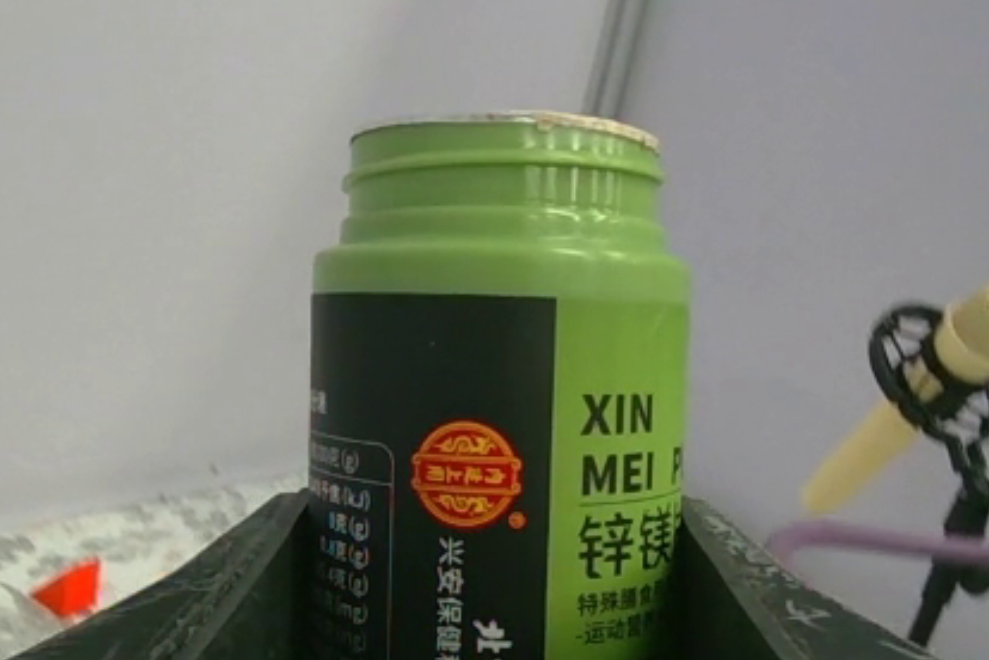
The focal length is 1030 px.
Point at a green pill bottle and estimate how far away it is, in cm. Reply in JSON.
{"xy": [502, 283], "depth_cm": 11.1}
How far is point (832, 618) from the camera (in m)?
0.098
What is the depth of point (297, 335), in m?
0.834
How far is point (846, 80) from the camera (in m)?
0.828
